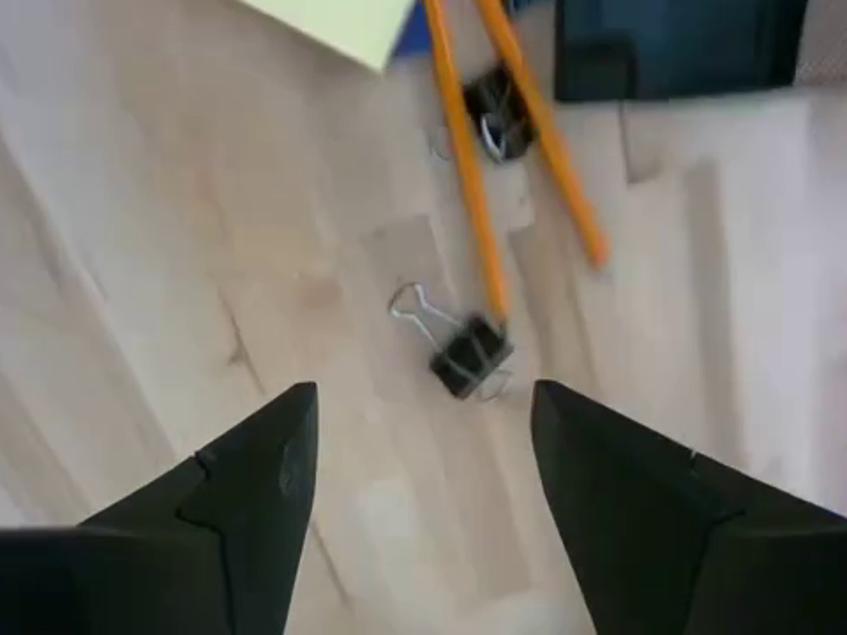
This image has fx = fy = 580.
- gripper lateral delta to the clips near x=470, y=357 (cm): 3 right
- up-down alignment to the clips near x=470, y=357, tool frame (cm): 5 down
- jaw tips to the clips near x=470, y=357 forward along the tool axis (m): 0.14
